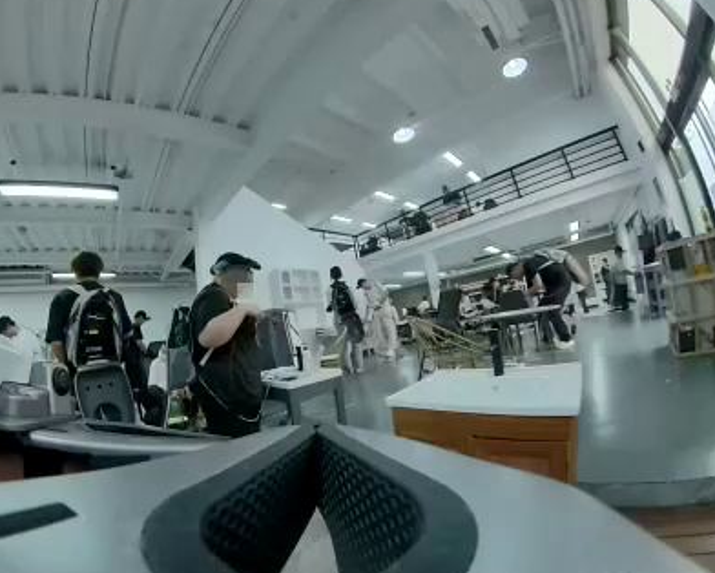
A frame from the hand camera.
[request] Judge whether pixel (82, 146) lies more than 100cm away from the camera. (yes/no)
[reply] yes
[request] What's the difference between how far pixel (157, 194) is and how far pixel (130, 61) is from the camera (centimetres)? Use a full sentence.
[reply] Pixel (157, 194) sits deeper in the scene than pixel (130, 61), by 164cm.
[request] So how far away from us is pixel (99, 146) in this picture (centimetres)? Use a full sentence.
[reply] From the lens, pixel (99, 146) is about 168cm away.
[request] What's farther from the viewpoint: pixel (404, 424) or pixel (81, 112)? Use a full sentence.
[reply] For pixel (404, 424) versus pixel (81, 112), the deeper object is pixel (81, 112).
